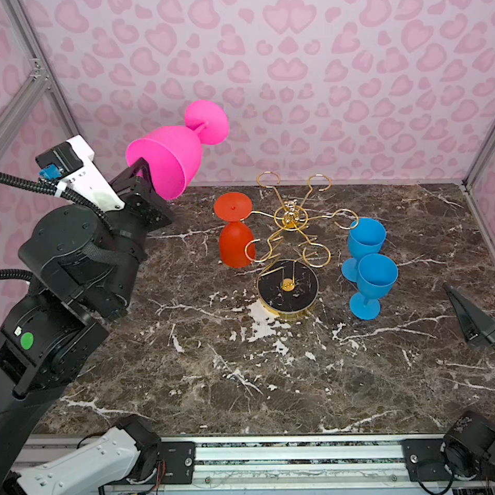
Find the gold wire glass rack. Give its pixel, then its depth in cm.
(288, 280), 97.6 cm
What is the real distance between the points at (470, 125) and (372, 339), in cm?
67.4
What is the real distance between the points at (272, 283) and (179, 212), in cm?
37.8
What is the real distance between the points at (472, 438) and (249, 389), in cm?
42.6
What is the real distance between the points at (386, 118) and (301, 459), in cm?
86.5
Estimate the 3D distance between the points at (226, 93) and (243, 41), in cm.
14.2
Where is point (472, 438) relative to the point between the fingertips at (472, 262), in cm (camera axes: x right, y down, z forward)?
8.0, 31.3, 14.7
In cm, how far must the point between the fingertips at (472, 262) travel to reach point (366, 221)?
40.5
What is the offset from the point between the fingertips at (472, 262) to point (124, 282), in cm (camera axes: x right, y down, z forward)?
-41.6, 0.8, -10.0
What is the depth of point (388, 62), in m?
0.967
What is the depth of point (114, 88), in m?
1.019
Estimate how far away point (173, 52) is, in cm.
94.7
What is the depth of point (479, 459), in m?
0.629
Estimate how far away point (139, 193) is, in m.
0.430
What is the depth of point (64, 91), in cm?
100.9
